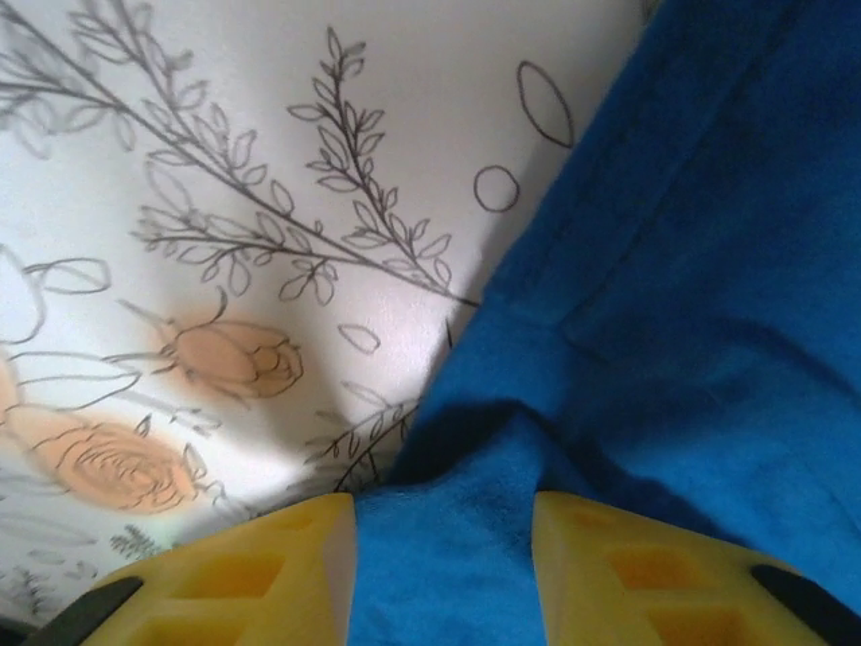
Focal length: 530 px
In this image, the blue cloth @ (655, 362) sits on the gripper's right.
